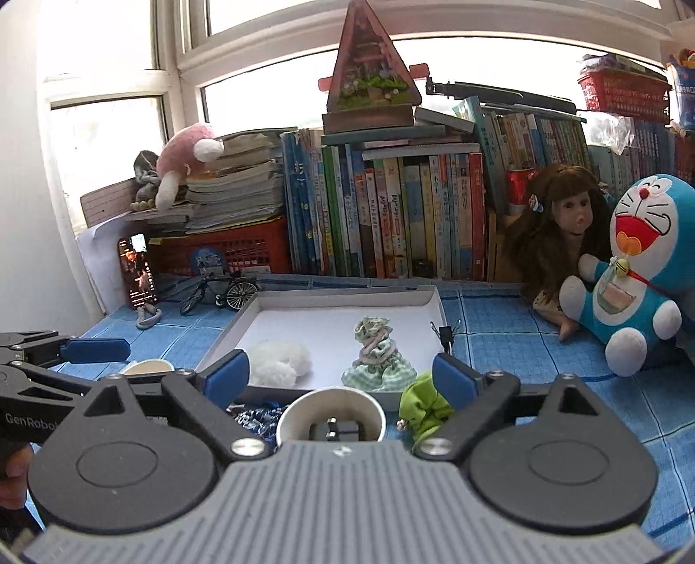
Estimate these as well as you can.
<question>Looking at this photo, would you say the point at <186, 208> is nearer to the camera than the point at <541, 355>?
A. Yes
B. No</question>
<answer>B. No</answer>
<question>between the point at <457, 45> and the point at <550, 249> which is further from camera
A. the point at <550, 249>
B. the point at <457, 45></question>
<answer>B. the point at <457, 45></answer>
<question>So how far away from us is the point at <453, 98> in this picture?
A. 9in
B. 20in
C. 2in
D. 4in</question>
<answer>B. 20in</answer>
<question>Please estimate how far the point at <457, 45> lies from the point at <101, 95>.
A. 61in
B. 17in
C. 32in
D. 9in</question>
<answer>C. 32in</answer>
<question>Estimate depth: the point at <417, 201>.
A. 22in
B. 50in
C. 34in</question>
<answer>A. 22in</answer>
